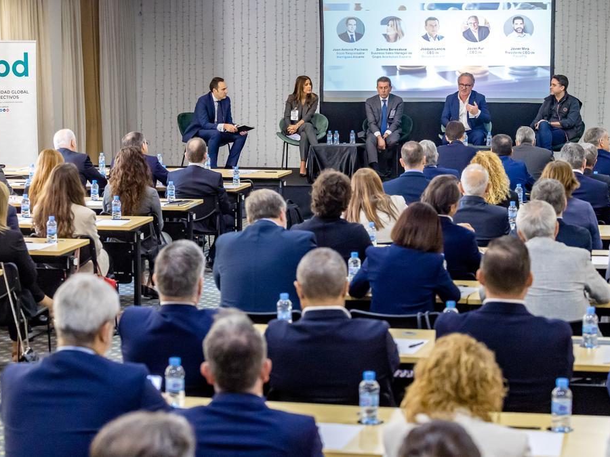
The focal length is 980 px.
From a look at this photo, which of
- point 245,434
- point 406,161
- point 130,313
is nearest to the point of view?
point 245,434

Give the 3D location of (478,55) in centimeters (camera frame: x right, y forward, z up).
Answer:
(260, 1481, 260)

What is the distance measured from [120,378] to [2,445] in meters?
2.59

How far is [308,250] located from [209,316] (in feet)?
4.91

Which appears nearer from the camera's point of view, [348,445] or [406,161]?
[348,445]

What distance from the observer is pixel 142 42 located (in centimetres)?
1678

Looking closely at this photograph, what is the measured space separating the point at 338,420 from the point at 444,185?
284 centimetres

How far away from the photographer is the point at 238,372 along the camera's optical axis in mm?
2653

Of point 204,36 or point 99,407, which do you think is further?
point 204,36

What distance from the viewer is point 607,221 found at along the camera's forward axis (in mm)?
8626

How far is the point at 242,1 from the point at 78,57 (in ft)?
10.5

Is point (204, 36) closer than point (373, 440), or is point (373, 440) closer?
point (373, 440)

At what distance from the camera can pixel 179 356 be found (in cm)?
377

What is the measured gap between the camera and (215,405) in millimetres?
2637

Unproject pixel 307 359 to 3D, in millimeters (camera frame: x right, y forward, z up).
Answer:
(9, 3654, -488)

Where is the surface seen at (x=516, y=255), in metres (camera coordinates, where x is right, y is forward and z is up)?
(0.80, 3.71, -0.10)

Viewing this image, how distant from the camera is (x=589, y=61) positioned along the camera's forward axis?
1558 centimetres

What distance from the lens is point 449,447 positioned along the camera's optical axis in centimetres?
173

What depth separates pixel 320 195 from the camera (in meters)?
5.86

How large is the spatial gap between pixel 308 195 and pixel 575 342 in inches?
323

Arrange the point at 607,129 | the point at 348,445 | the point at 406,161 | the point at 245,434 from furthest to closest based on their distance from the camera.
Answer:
the point at 607,129, the point at 406,161, the point at 348,445, the point at 245,434

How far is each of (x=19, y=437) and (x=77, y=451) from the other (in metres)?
0.18

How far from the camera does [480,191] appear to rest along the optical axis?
6.73 m
